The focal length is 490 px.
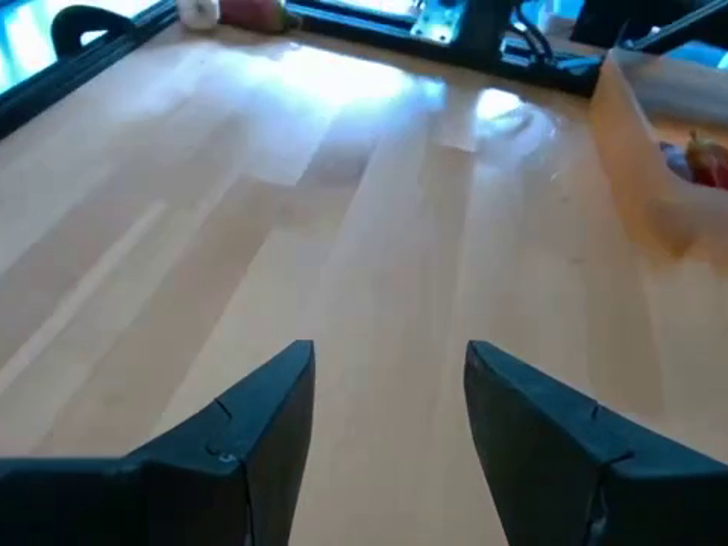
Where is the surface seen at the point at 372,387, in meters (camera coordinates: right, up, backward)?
(0.005, -0.066, -0.285)

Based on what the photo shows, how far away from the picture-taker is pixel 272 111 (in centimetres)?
47.5

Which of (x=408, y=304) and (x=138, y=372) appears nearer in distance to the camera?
(x=138, y=372)

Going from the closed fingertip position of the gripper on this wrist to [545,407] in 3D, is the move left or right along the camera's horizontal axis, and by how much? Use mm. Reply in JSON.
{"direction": "right", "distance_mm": 20}

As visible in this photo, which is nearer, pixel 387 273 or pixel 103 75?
pixel 387 273

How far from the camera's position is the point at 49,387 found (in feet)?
0.838

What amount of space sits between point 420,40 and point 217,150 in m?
0.316

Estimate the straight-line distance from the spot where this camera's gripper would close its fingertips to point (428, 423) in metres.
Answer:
0.180

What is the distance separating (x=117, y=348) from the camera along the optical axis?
27.8 cm

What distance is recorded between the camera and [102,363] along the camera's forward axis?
270 millimetres

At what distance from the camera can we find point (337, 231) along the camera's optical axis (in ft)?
1.221

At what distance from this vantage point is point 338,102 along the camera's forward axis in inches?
19.87

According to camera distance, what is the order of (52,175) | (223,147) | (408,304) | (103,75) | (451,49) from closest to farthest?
1. (408,304)
2. (52,175)
3. (223,147)
4. (103,75)
5. (451,49)

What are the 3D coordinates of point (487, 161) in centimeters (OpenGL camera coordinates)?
(11.6, 10.5, -46.9)

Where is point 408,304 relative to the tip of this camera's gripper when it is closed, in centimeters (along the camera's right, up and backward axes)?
(2.3, -0.1, -22.3)

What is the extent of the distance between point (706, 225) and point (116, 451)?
1.426 ft

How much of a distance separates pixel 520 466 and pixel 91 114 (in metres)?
0.475

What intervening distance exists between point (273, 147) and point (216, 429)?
0.396 metres

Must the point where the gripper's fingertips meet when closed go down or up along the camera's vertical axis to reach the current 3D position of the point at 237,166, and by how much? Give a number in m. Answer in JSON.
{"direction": "up", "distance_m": 0.110}

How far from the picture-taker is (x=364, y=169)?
43.2 centimetres

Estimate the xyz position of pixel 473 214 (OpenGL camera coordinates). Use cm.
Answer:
(9.0, 4.8, -40.9)

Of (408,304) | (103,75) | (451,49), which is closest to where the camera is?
(408,304)

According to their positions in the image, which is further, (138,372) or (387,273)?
(387,273)

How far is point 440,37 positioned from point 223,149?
337 millimetres

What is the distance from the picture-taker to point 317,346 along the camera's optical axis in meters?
0.299

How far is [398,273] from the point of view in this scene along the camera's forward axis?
0.351 meters

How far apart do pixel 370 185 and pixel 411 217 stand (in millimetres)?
49
